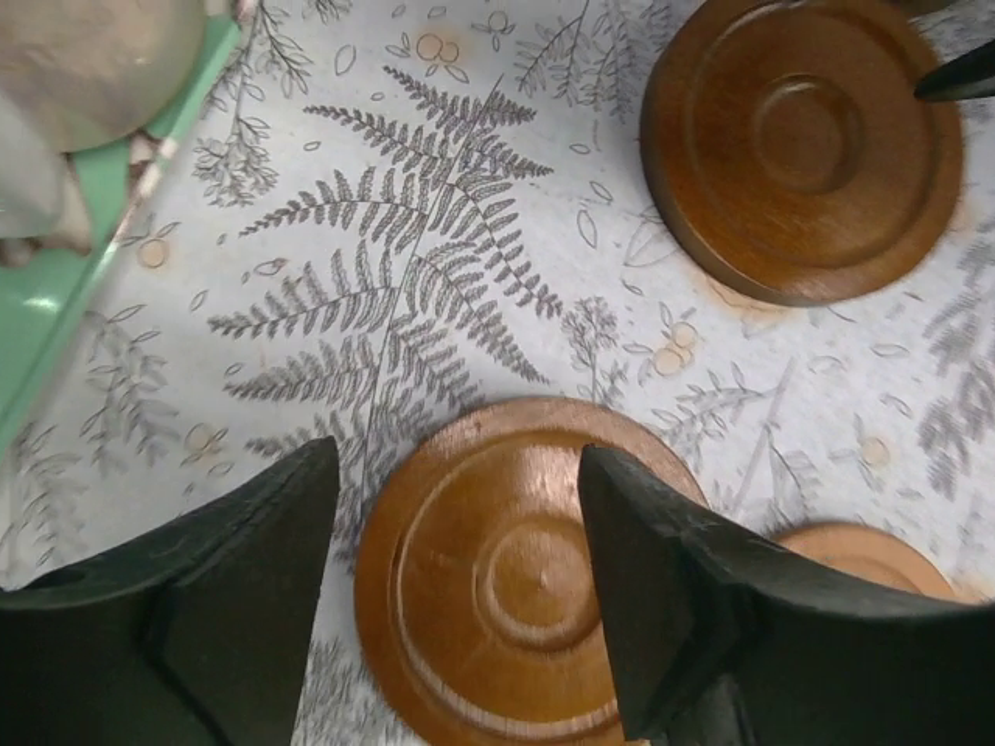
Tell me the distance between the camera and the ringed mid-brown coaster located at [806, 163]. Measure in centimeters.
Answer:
about 21.8 centimeters
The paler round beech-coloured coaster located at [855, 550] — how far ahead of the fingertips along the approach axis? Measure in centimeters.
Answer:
about 1.2 centimeters
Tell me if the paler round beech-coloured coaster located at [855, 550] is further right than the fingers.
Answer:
yes
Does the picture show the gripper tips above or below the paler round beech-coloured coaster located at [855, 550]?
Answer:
above
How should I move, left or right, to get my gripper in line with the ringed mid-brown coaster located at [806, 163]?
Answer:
right
